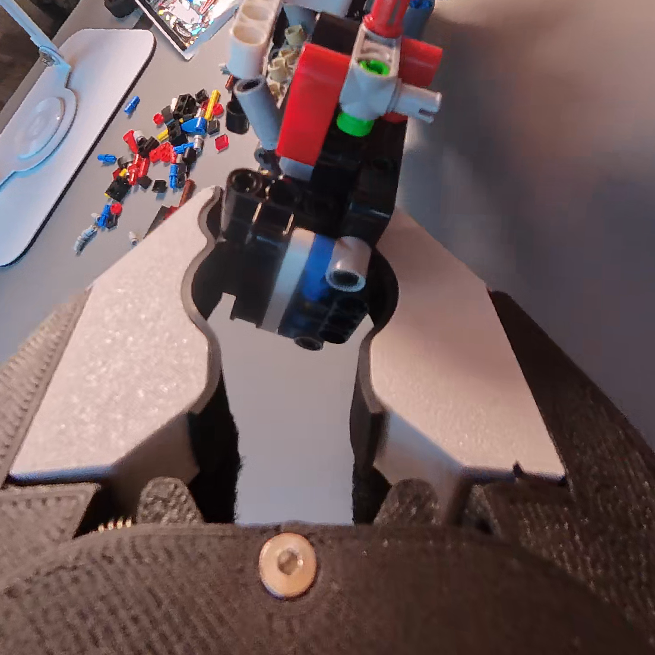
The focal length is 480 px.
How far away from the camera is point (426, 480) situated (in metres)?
0.073

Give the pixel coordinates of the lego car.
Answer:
(345,13)

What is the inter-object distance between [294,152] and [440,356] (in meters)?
0.044

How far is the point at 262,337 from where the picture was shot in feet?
0.741

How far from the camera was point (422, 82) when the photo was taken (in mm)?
86

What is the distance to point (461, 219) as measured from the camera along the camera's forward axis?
0.197 meters

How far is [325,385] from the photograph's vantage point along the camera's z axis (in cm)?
20.6

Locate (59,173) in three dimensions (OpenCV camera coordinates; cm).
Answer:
(-21.2, -12.2, 34.6)

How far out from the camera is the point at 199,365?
0.079 meters

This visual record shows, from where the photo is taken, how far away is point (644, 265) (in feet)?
0.542

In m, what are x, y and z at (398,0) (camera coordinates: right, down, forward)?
(0.013, -0.057, 0.075)

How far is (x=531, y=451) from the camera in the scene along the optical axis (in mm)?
72

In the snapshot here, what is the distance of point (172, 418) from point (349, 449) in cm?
13.1
